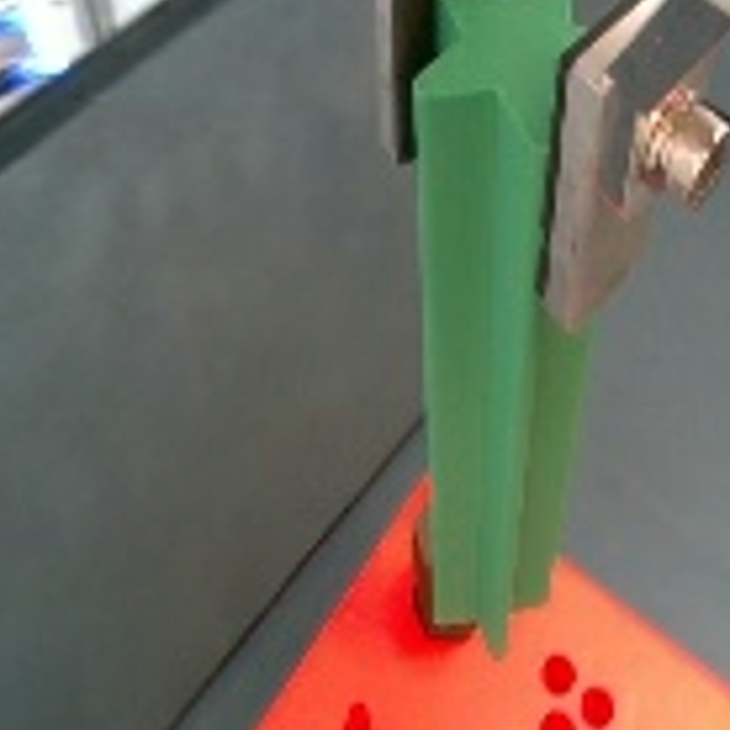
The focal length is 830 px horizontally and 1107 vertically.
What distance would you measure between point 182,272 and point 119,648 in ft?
0.461

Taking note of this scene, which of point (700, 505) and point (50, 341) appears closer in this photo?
point (50, 341)

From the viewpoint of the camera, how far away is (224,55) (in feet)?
1.454

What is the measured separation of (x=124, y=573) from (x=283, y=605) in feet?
0.280

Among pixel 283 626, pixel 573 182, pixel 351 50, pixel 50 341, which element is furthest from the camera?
pixel 351 50

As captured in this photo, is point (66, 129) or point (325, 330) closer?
point (66, 129)

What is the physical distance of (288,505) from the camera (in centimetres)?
45.3

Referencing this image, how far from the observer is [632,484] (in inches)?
18.35

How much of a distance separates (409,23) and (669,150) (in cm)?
5.4

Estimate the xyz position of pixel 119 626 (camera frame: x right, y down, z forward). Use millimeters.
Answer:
(-117, 94, 410)

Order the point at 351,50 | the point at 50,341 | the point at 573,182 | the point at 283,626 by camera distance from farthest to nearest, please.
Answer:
the point at 351,50
the point at 283,626
the point at 50,341
the point at 573,182

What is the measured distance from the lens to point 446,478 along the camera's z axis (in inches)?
7.66

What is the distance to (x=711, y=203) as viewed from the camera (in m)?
0.569

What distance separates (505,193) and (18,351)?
31.4 centimetres

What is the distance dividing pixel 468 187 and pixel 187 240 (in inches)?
12.26

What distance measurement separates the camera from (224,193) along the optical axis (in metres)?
0.441

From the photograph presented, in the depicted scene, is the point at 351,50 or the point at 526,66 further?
the point at 351,50

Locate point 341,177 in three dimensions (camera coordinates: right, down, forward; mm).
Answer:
(-12, -80, 473)

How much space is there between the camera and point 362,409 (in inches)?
18.72

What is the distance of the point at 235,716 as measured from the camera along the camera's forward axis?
0.427 metres

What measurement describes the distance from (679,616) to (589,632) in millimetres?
80

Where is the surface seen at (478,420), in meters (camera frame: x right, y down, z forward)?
(0.025, 0.009, 0.183)

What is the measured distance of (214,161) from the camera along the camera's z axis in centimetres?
43.9
